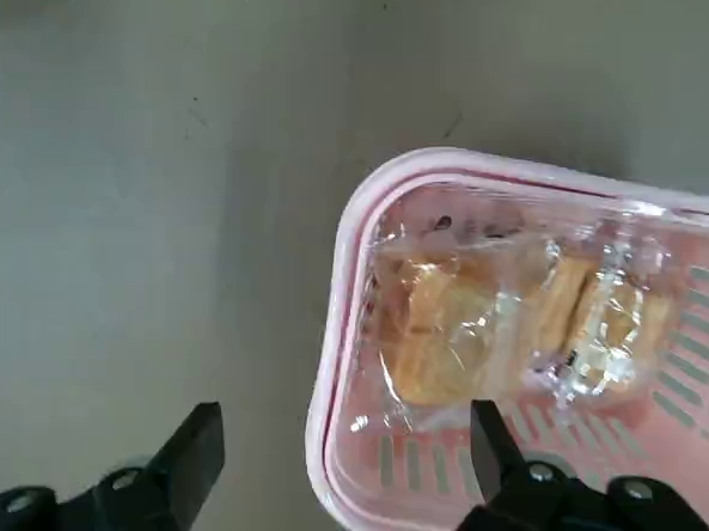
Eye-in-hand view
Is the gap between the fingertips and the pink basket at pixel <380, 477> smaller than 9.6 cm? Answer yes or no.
No

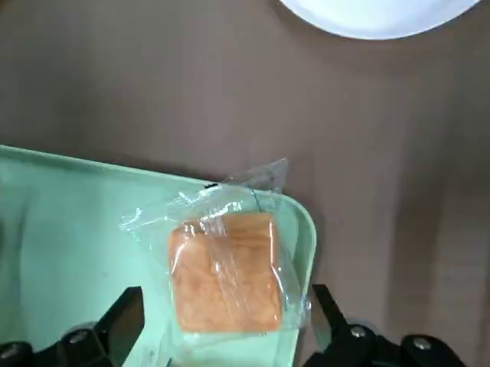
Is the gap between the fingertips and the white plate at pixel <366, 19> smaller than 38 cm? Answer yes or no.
Yes

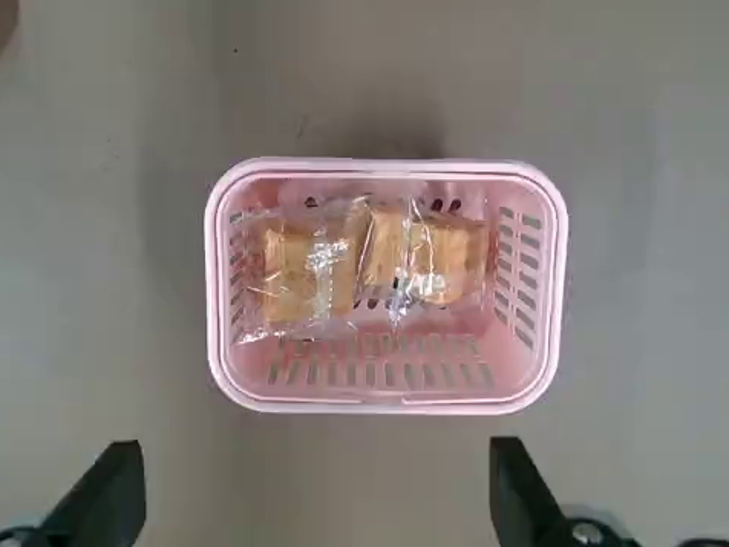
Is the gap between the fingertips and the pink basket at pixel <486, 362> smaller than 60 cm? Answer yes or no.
Yes

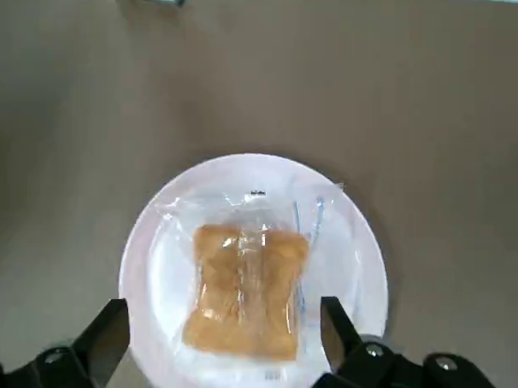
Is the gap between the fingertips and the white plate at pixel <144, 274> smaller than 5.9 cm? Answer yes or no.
No

